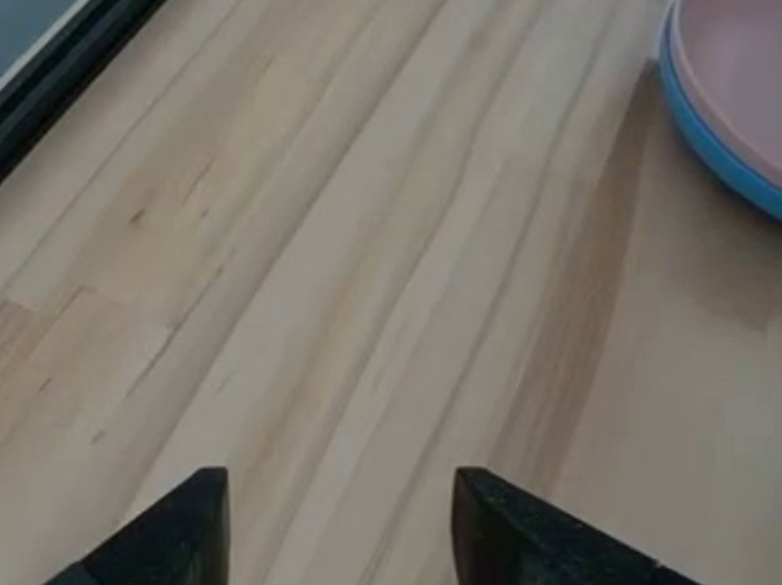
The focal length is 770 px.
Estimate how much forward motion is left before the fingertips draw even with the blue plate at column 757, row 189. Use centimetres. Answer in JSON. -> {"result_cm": 25.5}
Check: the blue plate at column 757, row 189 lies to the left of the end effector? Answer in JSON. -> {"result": false}
